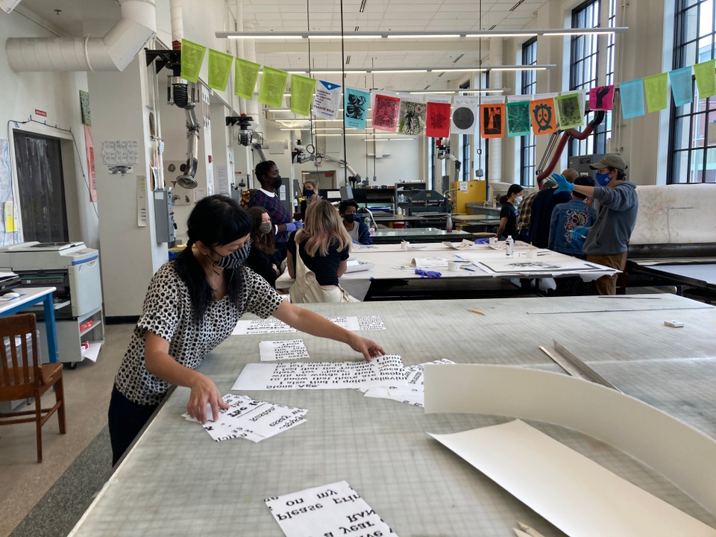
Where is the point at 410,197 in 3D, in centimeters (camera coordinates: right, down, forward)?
(90, -122, 919)

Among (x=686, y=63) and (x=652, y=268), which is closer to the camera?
(x=652, y=268)

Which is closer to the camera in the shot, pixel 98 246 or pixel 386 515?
pixel 386 515

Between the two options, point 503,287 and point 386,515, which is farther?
point 503,287

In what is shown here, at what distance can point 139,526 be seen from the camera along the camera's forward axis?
0.83 meters

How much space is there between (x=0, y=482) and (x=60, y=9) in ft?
13.7

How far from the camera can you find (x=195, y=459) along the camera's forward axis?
105cm

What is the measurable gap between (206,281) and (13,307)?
2118 mm

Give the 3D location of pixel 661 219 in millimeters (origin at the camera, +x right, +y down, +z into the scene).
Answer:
(2834, -457, 5000)

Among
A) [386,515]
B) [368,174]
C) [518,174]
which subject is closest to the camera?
[386,515]

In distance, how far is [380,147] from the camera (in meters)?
22.6

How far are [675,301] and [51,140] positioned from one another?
5.47 m

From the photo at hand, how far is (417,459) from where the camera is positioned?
40.8 inches

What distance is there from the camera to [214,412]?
1223 mm

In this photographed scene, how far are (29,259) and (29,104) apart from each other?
162 cm

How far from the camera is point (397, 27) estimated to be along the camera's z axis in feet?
33.8

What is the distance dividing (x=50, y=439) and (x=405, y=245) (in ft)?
10.8

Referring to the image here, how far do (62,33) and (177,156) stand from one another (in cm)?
211

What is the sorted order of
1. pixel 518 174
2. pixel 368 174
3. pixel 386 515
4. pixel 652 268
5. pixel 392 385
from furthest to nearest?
pixel 368 174, pixel 518 174, pixel 652 268, pixel 392 385, pixel 386 515

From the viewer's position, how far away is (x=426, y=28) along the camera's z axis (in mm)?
10539

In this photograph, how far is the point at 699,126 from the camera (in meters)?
6.82

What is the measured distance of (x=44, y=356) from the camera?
3.77 meters

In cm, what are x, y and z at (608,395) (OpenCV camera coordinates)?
(51, 26, 110)
